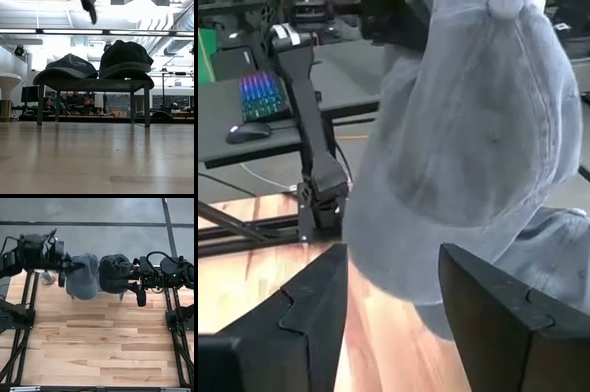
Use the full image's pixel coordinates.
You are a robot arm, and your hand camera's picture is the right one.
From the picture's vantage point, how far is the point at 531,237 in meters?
0.43

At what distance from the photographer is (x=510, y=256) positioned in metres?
0.43

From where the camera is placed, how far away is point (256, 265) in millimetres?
698

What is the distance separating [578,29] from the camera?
2385mm

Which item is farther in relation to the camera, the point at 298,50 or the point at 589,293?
the point at 298,50

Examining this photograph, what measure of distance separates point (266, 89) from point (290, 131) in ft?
0.92

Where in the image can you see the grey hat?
(478, 154)

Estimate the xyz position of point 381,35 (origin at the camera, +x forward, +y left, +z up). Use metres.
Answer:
(0.264, 0.010, 0.121)

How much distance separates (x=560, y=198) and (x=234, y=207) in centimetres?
199.8

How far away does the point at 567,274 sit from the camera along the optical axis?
40.3cm

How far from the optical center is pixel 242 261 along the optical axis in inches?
27.68

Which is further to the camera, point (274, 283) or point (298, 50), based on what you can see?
point (274, 283)

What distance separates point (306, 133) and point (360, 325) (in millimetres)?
348

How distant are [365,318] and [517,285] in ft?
1.84

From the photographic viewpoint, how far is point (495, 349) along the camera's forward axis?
0.07 metres

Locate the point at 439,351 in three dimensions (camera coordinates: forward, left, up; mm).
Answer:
(556, -69, -244)

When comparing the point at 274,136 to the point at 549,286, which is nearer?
the point at 549,286

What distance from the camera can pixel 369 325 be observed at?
59.2 centimetres
